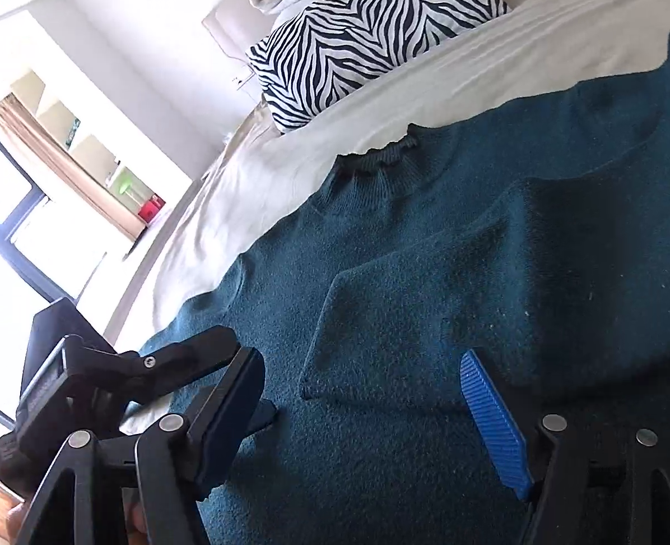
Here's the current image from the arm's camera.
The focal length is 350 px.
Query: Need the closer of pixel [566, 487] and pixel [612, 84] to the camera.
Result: Pixel [566, 487] is closest.
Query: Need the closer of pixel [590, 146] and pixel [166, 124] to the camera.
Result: Pixel [590, 146] is closest.
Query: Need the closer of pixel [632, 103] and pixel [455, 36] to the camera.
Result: Pixel [632, 103] is closest.
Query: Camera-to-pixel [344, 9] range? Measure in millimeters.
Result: The camera is 555 millimeters from pixel [344, 9].
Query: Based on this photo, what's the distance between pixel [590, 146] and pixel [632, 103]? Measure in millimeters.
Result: It's about 63 millimeters.
